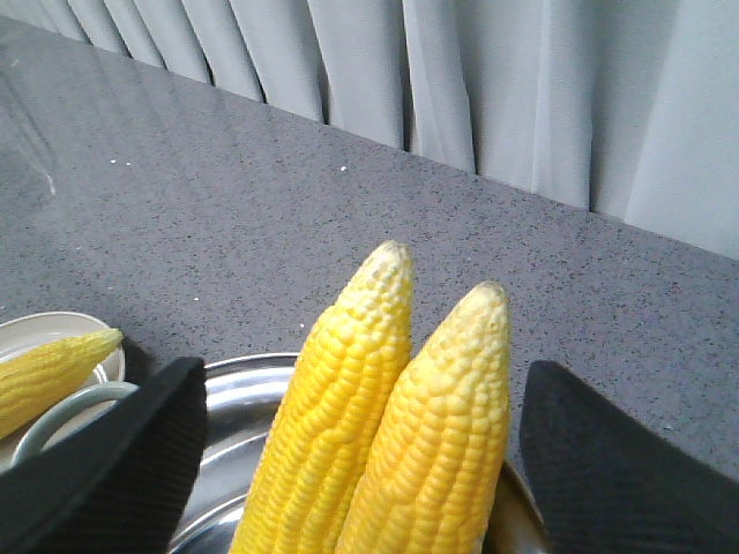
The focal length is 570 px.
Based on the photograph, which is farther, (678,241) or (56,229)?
(56,229)

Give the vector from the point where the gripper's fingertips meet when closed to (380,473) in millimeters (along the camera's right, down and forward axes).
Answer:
(4, 40, 66)

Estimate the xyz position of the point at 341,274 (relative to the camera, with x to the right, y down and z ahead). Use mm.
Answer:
(-23, 13, 496)

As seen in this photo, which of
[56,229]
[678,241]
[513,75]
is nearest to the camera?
[678,241]

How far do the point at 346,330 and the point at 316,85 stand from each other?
0.532 m

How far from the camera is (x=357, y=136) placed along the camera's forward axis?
65.7 cm

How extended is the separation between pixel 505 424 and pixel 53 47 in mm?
1188

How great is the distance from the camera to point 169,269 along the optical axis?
540 millimetres

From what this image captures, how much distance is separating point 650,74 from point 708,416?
230 millimetres

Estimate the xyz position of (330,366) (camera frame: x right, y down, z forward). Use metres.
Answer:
(-0.013, 0.038, 0.200)

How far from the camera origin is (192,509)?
279 millimetres

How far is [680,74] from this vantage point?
37.5 centimetres

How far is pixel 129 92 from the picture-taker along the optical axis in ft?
2.833

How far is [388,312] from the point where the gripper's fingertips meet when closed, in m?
0.080

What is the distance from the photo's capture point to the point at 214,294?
1.654 ft

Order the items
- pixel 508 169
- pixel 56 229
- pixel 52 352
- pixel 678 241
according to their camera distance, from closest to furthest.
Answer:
pixel 52 352
pixel 678 241
pixel 508 169
pixel 56 229

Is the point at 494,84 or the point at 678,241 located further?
the point at 494,84

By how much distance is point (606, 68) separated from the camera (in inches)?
16.31

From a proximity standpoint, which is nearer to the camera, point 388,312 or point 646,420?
point 388,312

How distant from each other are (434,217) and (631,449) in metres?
0.453

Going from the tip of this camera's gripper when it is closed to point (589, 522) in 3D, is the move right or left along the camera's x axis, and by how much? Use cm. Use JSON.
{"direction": "right", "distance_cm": 3.5}

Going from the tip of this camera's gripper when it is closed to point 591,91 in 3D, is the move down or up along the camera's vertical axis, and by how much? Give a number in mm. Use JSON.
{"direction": "up", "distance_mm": 155}

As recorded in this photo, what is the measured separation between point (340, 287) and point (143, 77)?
0.608m

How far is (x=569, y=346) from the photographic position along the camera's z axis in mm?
402

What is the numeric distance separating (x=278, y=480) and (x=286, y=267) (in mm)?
311

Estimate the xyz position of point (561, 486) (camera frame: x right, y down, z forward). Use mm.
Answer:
(34, 40, 100)

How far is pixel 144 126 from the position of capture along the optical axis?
774 millimetres
